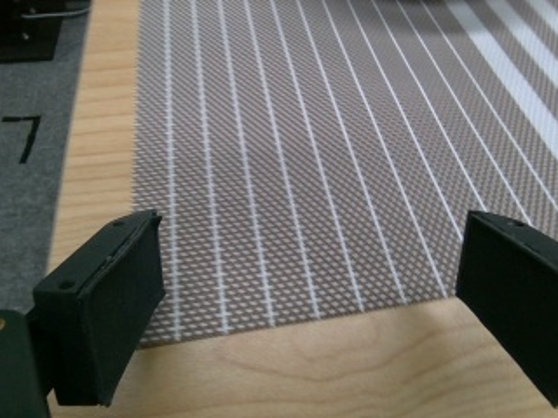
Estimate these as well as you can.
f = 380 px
(1) The spot at (551, 56) vs the striped placemat at (344, 141): is the first one farther from the camera? (Y/N)
Solution: Y
(2) What's the distance between the striped placemat at (344, 141) and the spot at (501, 20)? Roughly is fine.
Solution: About 120 millimeters
(3) How far do you reckon the spot at (551, 256) is from the spot at (551, 56)? Roughly is fine.
Solution: About 150 millimeters
(4) Not the pixel distance, the real one: how far is the spot at (37, 46) from the spot at (384, 260)? Roughly is fine.
Solution: About 1393 millimeters
(5) How far off is the spot at (551, 256) from whoever took this picture? Roughly is fine.
Solution: About 70 millimeters
(6) distance from camera to the spot at (37, 46)? Roughly is fine.
Solution: About 1151 millimeters
(7) Estimate how far from the lens the spot at (124, 47) is. Roughly is fine.
Solution: About 162 millimeters
